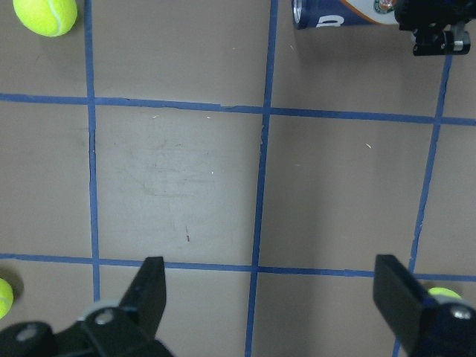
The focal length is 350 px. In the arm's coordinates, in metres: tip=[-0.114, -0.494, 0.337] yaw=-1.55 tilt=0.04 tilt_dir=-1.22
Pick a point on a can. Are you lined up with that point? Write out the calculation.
Can: at (309, 13)
Going straight down, the gripper lands at: (249, 158)
Gap right in the image ≈ 0.069 m
Gap up in the image ≈ 0.173 m
Image right, in the arm's axes = (cos(yaw), sin(yaw)) = (cos(-1.55), sin(-1.55)) = (0.021, -1.000)
Image up, in the arm's axes = (-sin(yaw), cos(yaw)) = (1.000, 0.021)
Move = gap right · image right + gap up · image up = 0.069 · (0.021, -1.000) + 0.173 · (1.000, 0.021) = (0.174, -0.065) m
Target = tip + move = (-0.114, -0.494) + (0.174, -0.065) = (0.060, -0.559) m
Length of the move = √(0.174² + (-0.065)²) = 0.186 m
Lined up (within 0.02 m)? 0.186 ≥ 0.02, so no
